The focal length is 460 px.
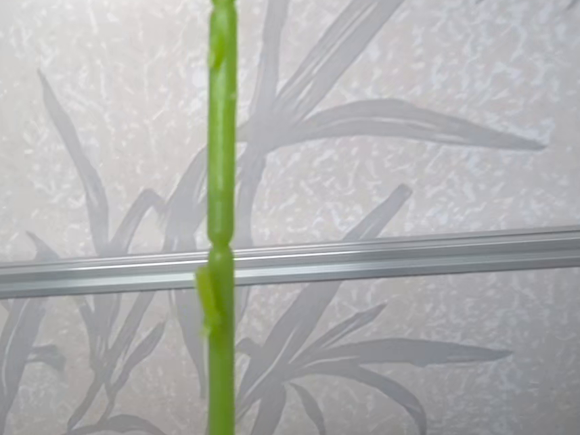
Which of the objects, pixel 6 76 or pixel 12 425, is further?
pixel 12 425

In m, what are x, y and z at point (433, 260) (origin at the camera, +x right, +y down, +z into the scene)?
(0.139, 0.041, 0.495)

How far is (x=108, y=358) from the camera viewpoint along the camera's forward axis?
548 mm

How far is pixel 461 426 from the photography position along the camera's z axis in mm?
613

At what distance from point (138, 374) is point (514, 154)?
0.486m

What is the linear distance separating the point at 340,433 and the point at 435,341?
164mm

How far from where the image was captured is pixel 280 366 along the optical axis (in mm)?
570

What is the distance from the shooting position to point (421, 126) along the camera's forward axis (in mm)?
495

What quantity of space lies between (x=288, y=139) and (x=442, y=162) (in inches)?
6.33

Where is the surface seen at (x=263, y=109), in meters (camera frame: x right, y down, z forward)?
(-0.032, -0.104, 0.475)

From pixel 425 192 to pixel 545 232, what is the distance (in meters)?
0.122

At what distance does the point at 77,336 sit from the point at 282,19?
0.419m

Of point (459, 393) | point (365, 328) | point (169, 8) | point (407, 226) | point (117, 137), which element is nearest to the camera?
point (169, 8)

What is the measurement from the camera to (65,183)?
0.478m

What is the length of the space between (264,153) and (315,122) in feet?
0.198

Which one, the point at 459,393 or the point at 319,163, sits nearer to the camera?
the point at 319,163

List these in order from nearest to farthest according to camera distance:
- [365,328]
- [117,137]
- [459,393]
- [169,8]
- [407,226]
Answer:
[169,8] < [117,137] < [407,226] < [365,328] < [459,393]

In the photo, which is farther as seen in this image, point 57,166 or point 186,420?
point 186,420

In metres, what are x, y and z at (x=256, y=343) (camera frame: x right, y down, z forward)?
(-0.046, 0.144, 0.558)

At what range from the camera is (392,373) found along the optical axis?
584 mm

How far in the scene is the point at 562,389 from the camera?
605 mm

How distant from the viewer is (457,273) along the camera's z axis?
1.804 ft

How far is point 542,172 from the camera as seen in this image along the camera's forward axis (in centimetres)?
51.9
